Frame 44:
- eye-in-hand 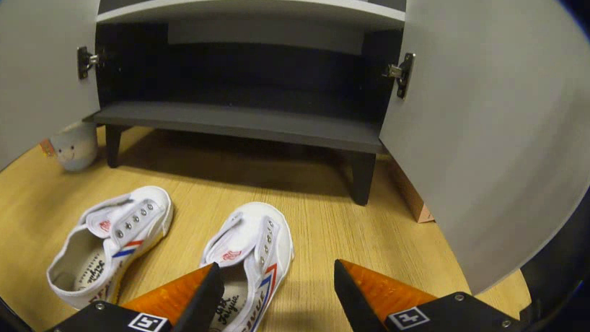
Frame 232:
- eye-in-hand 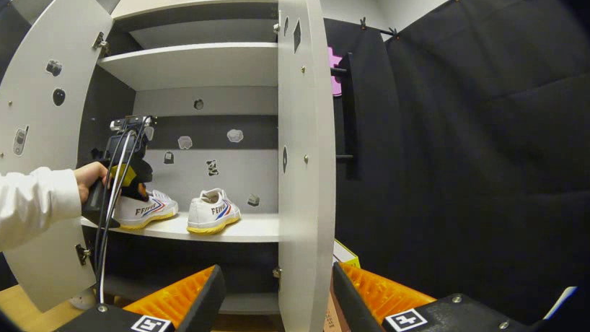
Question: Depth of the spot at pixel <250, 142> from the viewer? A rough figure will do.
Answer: 28 inches

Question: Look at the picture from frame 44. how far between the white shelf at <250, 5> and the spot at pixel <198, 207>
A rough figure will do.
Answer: 13 inches

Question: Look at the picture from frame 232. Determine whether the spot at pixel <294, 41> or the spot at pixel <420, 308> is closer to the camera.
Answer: the spot at pixel <420, 308>

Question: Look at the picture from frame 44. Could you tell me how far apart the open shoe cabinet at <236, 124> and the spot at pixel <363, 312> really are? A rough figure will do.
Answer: 11 inches

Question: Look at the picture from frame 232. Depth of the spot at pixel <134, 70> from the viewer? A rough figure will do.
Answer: 19 inches

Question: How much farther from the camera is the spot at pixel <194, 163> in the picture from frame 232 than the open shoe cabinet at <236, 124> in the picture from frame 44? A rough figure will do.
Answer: 15 inches

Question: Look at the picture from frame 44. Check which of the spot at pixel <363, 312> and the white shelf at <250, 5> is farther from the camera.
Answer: the white shelf at <250, 5>

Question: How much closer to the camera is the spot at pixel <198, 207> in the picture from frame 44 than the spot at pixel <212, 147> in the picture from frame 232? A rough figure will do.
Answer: 15 inches

